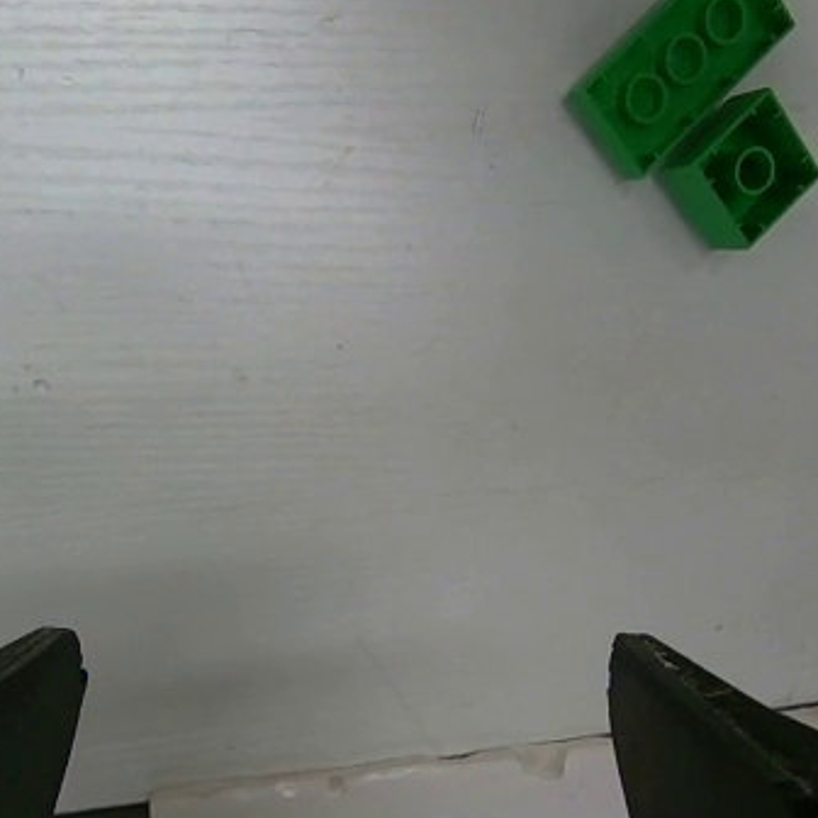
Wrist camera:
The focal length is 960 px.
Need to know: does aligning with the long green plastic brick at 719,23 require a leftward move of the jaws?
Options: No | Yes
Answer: No
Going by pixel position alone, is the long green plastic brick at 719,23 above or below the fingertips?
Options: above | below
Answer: above
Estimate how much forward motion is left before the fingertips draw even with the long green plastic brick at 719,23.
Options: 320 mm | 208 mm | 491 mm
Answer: 208 mm
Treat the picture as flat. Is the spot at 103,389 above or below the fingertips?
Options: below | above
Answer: above
